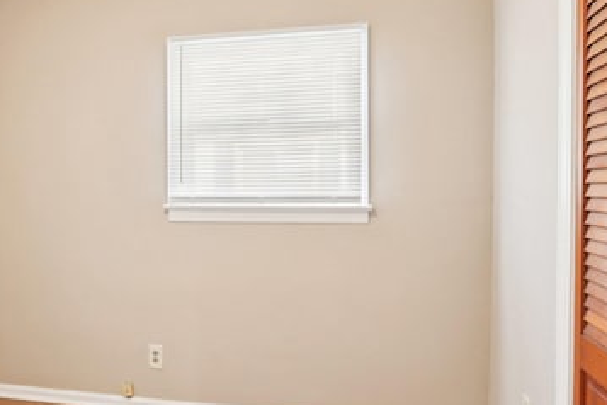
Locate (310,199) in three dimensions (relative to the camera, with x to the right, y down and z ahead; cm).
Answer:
(3, -1, 285)

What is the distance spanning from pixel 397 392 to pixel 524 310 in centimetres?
88

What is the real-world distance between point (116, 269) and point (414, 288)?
62.9 inches

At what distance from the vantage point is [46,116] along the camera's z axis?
3.03 metres

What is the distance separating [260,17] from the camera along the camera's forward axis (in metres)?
2.86

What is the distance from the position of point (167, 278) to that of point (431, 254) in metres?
1.38

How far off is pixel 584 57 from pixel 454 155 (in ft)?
3.64

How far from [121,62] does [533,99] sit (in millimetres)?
2067

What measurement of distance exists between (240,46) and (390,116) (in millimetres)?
858

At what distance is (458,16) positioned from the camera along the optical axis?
2754mm

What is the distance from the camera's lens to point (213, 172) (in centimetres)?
291

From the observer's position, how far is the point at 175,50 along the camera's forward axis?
9.59ft

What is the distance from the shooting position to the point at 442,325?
2.79 metres

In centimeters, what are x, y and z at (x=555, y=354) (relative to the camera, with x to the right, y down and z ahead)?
(79, 49, 186)

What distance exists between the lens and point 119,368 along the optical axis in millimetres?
2986

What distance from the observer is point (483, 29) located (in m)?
2.75

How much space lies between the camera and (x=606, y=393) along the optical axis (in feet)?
4.97

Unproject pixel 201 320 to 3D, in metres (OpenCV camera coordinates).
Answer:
(-0.56, 0.64, 2.93)
